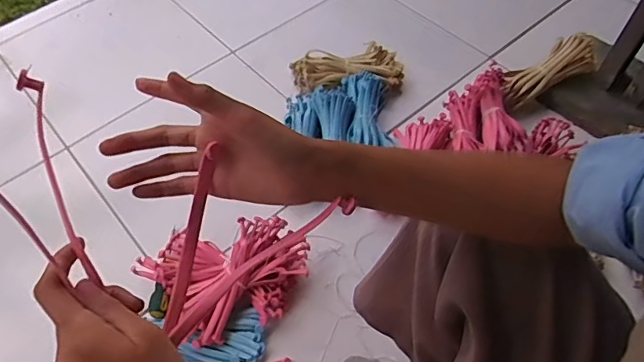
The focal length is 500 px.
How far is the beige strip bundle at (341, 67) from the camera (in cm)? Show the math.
Opposite edges: (289, 67), (403, 67)
True size ≈ 23.1 cm
Size in the image = 403 - 289 = 114 px
Depth = focal length × true size / size in the image = 500 × 23.1 / 114 = 101.3 cm
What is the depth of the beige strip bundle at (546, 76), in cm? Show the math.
Opposite edges: (503, 91), (598, 44)
True size ≈ 19.7 cm
Size in the image = √((598 - 503)² + (91 - 44)²) = 106 px
Depth = focal length × true size / size in the image = 500 × 19.7 / 106 = 92.9 cm
